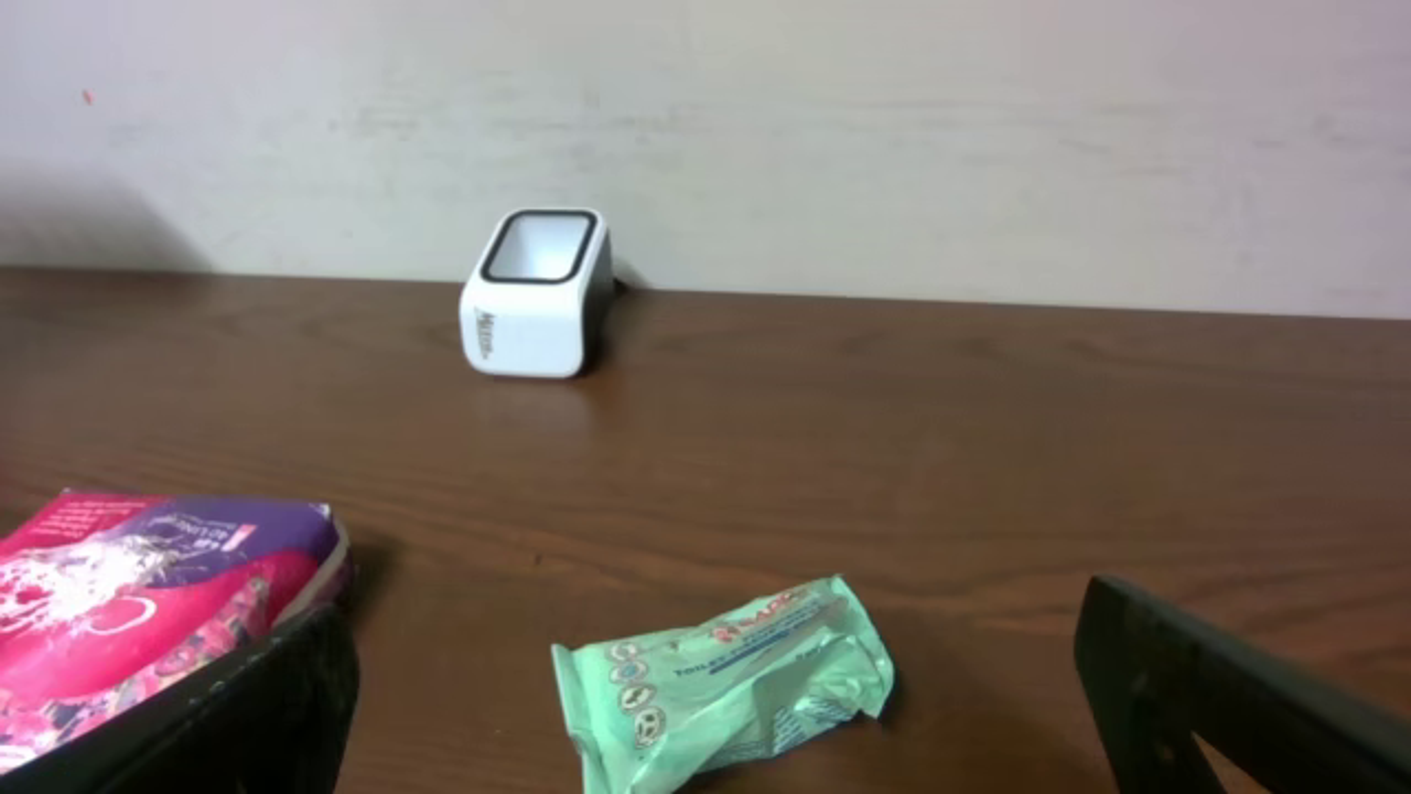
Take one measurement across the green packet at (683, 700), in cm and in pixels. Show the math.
Actual span ≈ 11.6 cm
Opposite edges: (567, 729), (884, 651)
Apparent span = √((884 − 567)² + (729 − 651)²) = 326 px
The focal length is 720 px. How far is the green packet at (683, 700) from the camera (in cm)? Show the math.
Distance from the camera = focal length × actual span ÷ apparent span = 720 × 11.6 ÷ 326 = 25.6 cm
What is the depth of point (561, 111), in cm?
56.9
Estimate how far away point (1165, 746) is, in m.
0.081
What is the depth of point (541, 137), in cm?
58.2
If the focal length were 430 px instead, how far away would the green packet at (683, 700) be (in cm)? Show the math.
Distance from the camera = focal length × actual span ÷ apparent span = 430 × 11.6 ÷ 326 = 15.3 cm
